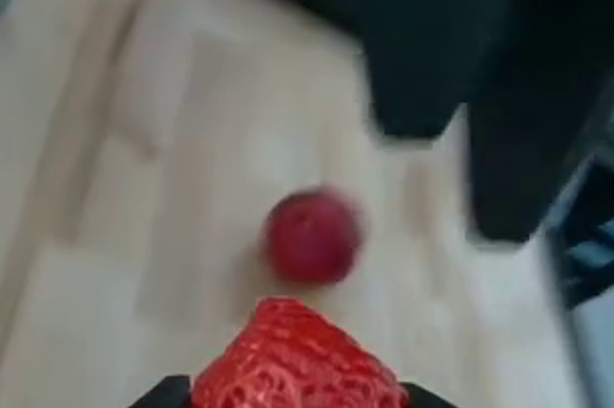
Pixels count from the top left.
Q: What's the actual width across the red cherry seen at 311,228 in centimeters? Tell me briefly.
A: Around 4.4 centimeters, I'd say.
